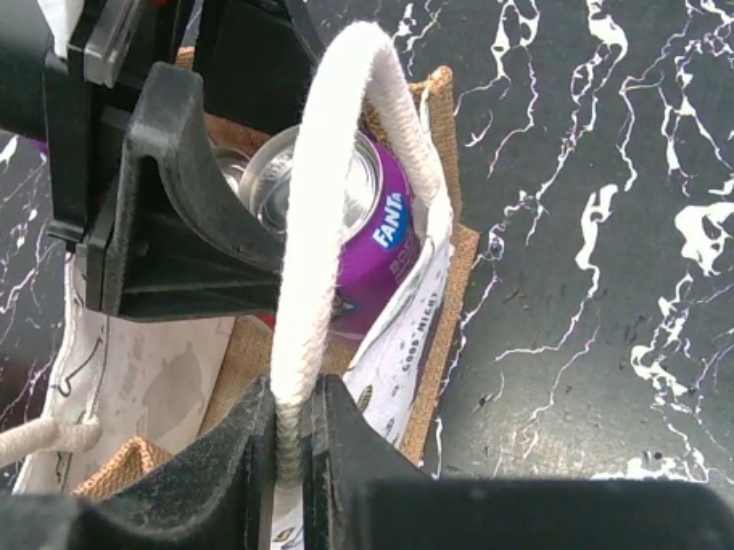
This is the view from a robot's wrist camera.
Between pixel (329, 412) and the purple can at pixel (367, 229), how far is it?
0.113 metres
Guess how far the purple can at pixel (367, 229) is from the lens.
0.217 metres
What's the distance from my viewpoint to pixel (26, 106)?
0.163 metres
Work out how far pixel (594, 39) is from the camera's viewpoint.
0.400 metres
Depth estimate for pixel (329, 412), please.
0.111 metres
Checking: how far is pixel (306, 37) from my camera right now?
0.218 metres
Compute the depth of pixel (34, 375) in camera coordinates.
0.403 metres
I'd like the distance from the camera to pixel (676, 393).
0.317 metres
